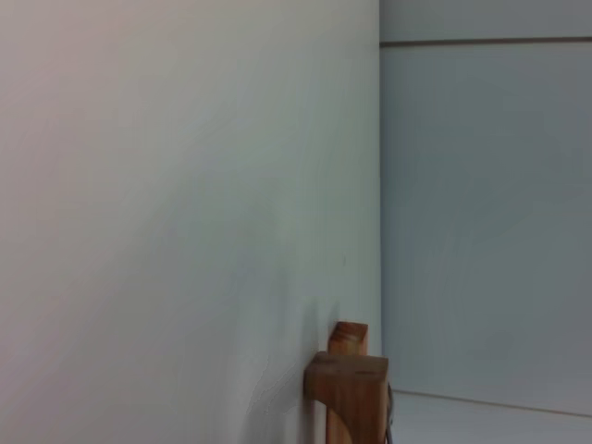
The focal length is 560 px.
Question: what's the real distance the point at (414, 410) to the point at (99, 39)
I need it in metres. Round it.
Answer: 0.64

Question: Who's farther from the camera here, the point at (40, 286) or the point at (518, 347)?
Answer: point at (518, 347)

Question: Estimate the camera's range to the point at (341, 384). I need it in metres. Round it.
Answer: 0.20

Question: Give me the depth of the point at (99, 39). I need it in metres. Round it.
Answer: 0.08

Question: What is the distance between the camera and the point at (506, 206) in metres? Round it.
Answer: 0.49

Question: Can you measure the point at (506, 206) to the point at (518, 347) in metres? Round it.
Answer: 0.16

